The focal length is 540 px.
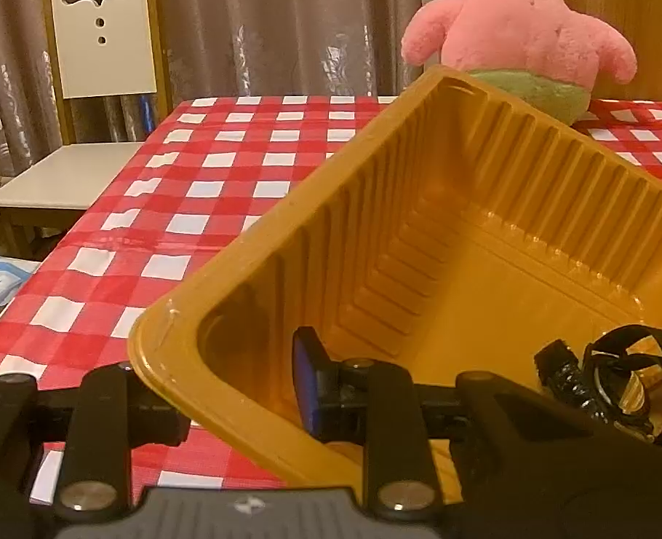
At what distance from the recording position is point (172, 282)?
0.326 m

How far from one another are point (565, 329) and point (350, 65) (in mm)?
1264

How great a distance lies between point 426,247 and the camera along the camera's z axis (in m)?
0.279

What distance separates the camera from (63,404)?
0.089 meters

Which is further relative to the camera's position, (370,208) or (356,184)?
(370,208)

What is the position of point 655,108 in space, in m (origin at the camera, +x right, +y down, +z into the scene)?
(0.399, -0.176, 0.548)

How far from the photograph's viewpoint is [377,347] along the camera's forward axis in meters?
0.222

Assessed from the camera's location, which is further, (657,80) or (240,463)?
(657,80)

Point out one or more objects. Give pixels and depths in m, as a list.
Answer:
- black watch [627,381]: 0.235 m
- pink star-shaped plush toy [525,24]: 0.435 m
- white chair [103,89]: 1.370 m
- yellow plastic tray [496,184]: 0.314 m

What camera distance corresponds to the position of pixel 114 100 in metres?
1.424

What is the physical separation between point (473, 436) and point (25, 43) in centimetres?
176.9

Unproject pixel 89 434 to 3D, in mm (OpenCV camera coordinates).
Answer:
(-36, 26, 75)

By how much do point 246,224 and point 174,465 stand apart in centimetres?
20.5

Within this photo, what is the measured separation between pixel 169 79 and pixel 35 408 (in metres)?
1.439

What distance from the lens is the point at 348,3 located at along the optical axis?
4.234ft

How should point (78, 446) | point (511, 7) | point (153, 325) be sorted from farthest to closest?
point (511, 7), point (153, 325), point (78, 446)

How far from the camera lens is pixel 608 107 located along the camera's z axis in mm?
554

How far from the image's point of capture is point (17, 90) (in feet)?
4.808
